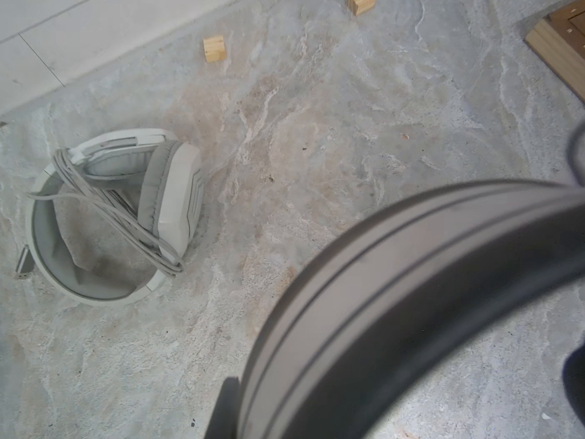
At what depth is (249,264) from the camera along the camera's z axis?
1.086 ft

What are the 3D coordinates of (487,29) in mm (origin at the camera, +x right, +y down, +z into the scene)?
(257, -242, 453)

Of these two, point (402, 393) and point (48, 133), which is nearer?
point (402, 393)

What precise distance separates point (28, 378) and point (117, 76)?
40.8 centimetres

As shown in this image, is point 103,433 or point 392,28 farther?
point 392,28

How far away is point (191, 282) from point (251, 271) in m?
0.074

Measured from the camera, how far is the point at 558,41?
1.376ft

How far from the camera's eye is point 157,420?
0.898ft

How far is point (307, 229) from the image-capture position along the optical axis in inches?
13.76

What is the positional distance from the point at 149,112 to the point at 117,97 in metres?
0.061

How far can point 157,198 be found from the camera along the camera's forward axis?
0.805 ft

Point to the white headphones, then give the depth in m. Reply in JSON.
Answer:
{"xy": [113, 216], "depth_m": 0.258}

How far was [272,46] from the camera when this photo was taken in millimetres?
429

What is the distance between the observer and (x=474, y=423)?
1.001ft

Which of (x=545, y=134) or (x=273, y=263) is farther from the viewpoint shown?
(x=545, y=134)

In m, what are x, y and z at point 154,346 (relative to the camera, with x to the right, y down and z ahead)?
(-0.160, 0.137, 0.295)

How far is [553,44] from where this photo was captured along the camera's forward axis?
0.424 metres

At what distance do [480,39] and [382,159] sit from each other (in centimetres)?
22.0
